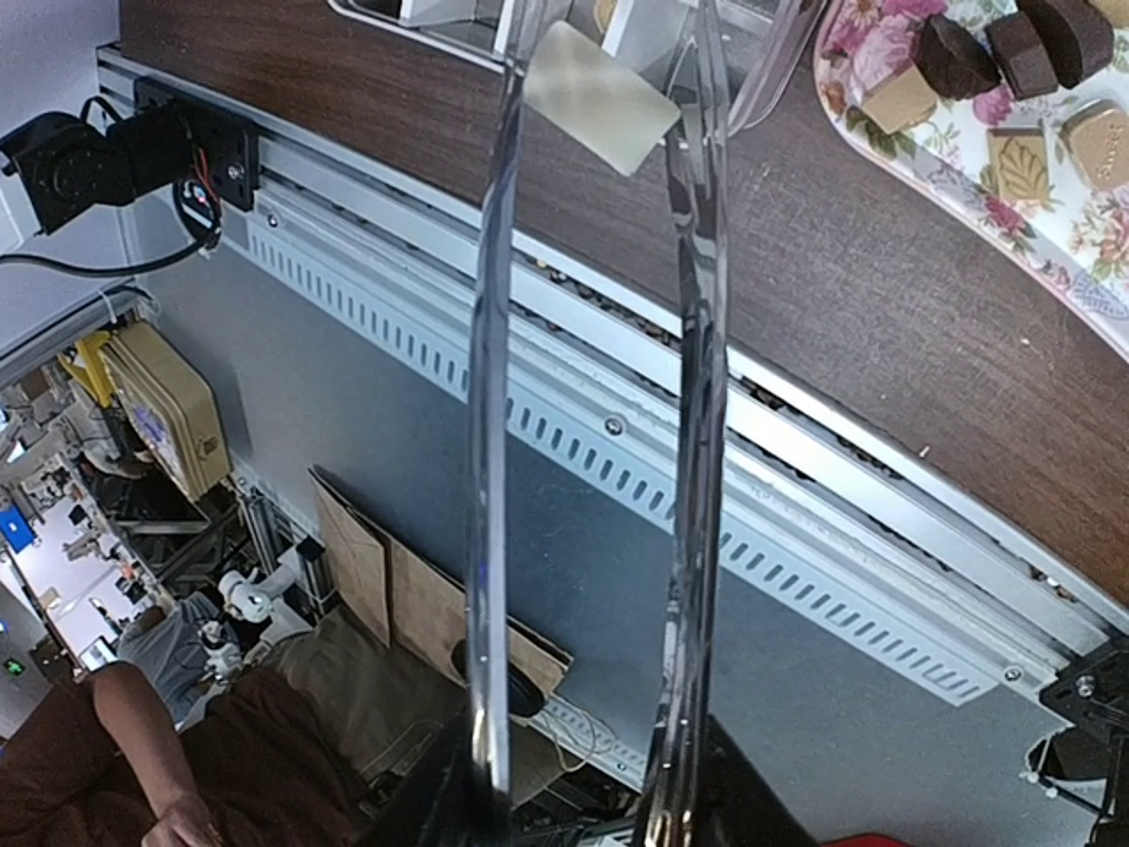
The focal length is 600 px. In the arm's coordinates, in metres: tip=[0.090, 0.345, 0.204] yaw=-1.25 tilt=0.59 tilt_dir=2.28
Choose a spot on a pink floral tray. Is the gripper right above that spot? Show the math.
Pink floral tray: at (1068, 242)
Spot straight below the gripper: (828, 309)
Error right in the image ~ 0.084 m
Error up in the image ~ 0.054 m
Image right, in the arm's axes = (cos(yaw), sin(yaw)) = (cos(-1.25), sin(-1.25)) = (0.315, -0.949)
Image up, in the arm's axes = (-sin(yaw), cos(yaw)) = (0.949, 0.315)
Move = error right * image right + error up * image up = 0.084 * (0.315, -0.949) + 0.054 * (0.949, 0.315) = (0.078, -0.063) m
Target = tip + move = (0.090, 0.345) + (0.078, -0.063) = (0.168, 0.282) m
Length of the move = sqrt(0.078**2 + (-0.063)**2) = 0.100 m
Lined up (within 0.02 m)? 0.100 >= 0.02, so no
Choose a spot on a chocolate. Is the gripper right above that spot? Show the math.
Chocolate: at (958, 69)
Spot straight below the gripper: (828, 309)
Error right in the image ~ 0.032 m
Error up in the image ~ 0.102 m
Image right, in the arm's axes = (cos(yaw), sin(yaw)) = (cos(-1.25), sin(-1.25)) = (0.315, -0.949)
Image up, in the arm's axes = (-sin(yaw), cos(yaw)) = (0.949, 0.315)
Move = error right * image right + error up * image up = 0.032 * (0.315, -0.949) + 0.102 * (0.949, 0.315) = (0.107, 0.002) m
Target = tip + move = (0.090, 0.345) + (0.107, 0.002) = (0.197, 0.347) m
Length of the move = sqrt(0.107**2 + 0.002**2) = 0.107 m
Lined up (within 0.02 m)? 0.107 >= 0.02, so no
